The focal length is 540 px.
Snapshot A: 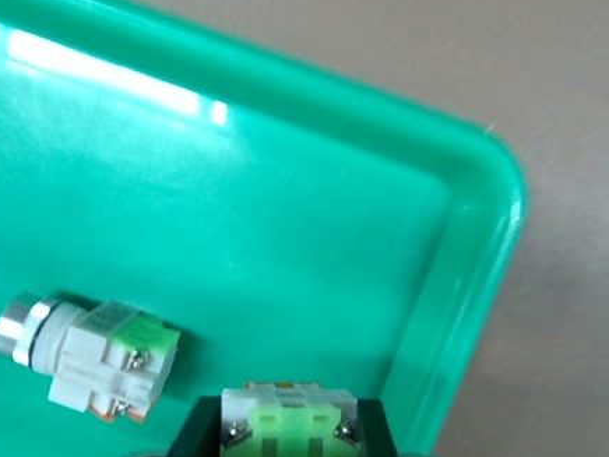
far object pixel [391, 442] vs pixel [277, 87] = pixel [277, 87]
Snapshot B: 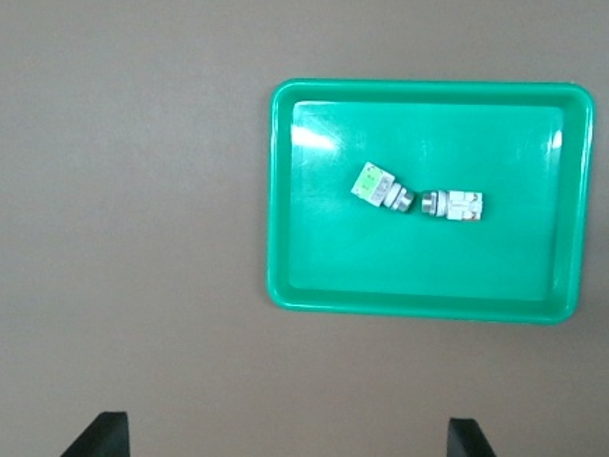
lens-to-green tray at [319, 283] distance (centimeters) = 62.4
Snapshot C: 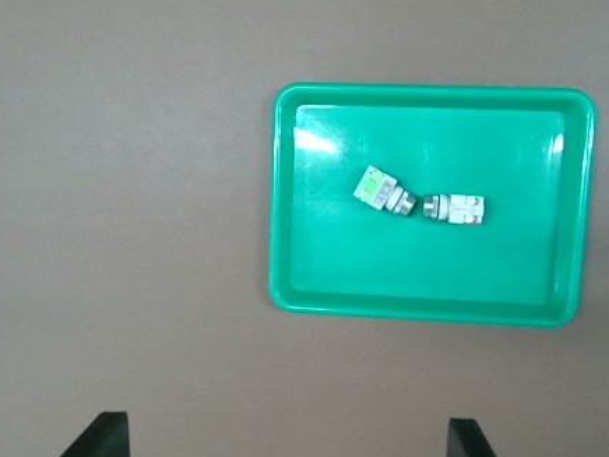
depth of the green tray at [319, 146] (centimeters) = 61.0
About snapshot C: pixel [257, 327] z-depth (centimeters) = 64.2
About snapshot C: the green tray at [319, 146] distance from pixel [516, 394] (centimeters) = 36.3
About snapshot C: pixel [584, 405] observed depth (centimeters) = 59.8
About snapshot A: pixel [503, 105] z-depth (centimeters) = 21.3
